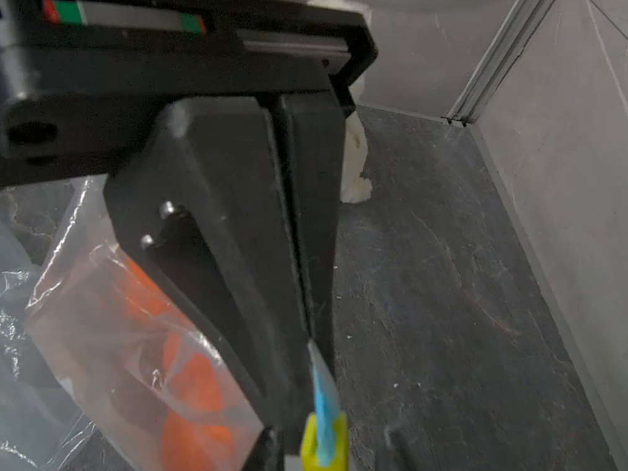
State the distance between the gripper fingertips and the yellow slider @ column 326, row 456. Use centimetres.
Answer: That's about 1 cm.
